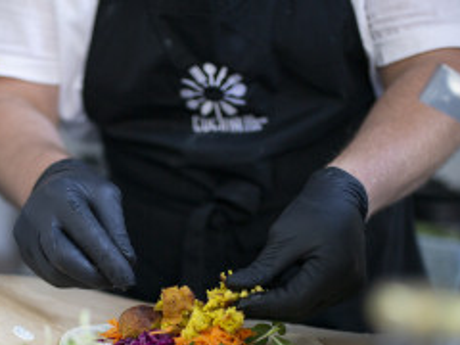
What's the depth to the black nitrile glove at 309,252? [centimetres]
113.5 cm.

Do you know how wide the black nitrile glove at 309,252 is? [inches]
3.9 in.

